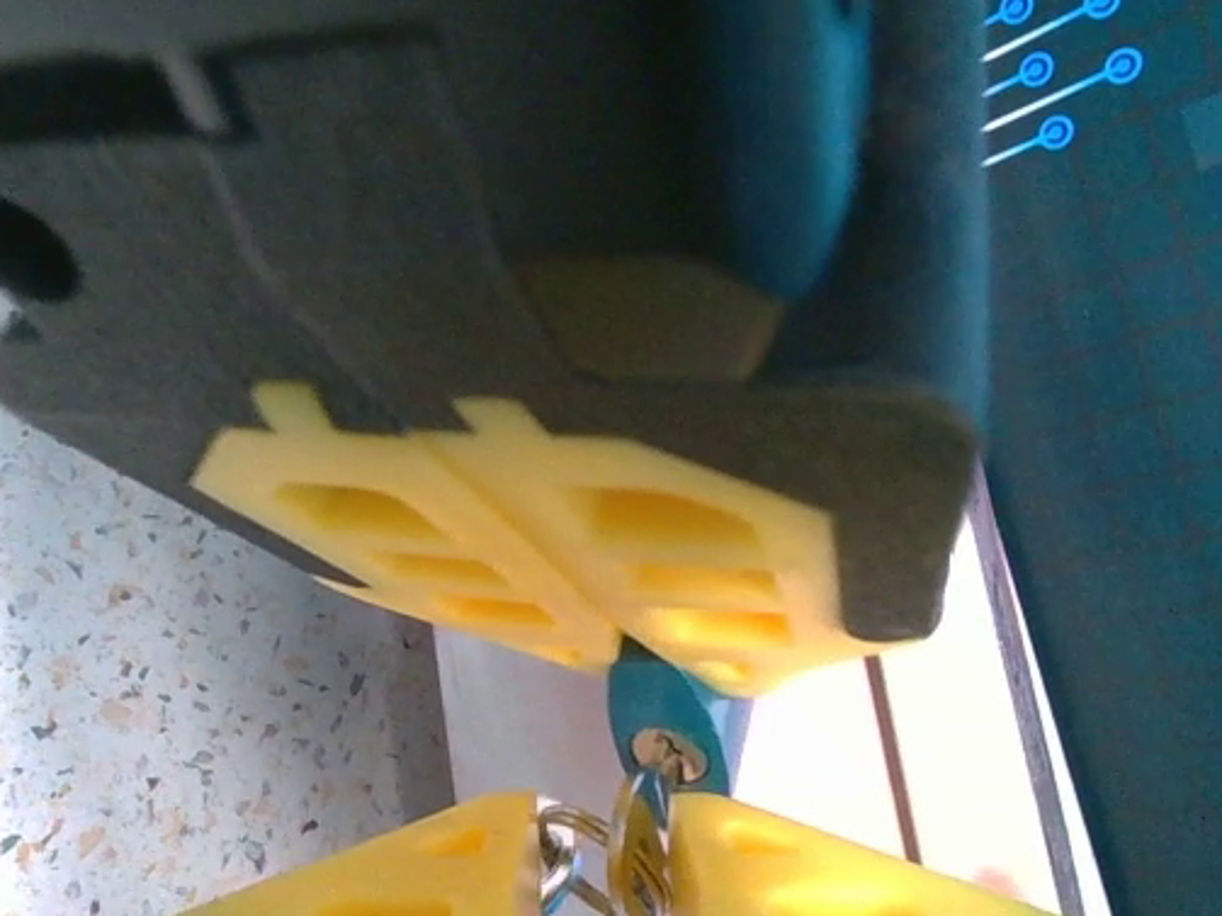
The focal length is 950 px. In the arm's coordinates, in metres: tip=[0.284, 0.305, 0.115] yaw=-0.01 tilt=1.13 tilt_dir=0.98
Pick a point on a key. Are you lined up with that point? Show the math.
Key: pixel (642, 837)
Where the gripper would land if lowered straight down: (121, 858)
Error right in the image: about -0.001 m
Error up in the image: about 0.000 m
Image right, in the arm's axes = (cos(yaw), sin(yaw)) = (cos(-0.01), sin(-0.01)) = (1.000, -0.010)
Image up, in the arm's axes = (-sin(yaw), cos(yaw)) = (0.010, 1.000)
Move = error right * image right + error up * image up = -0.001 * (1.000, -0.010) + 0.000 * (0.010, 1.000) = (-0.001, 0.000) m
Goal = tip + move = (0.284, 0.305) + (-0.001, 0.000) = (0.283, 0.305) m
Length of the move = sqrt((-0.001)^2 + 0.000^2) = 0.001 m
Lined up (within 0.02 m)? 0.001 < 0.02, so yes
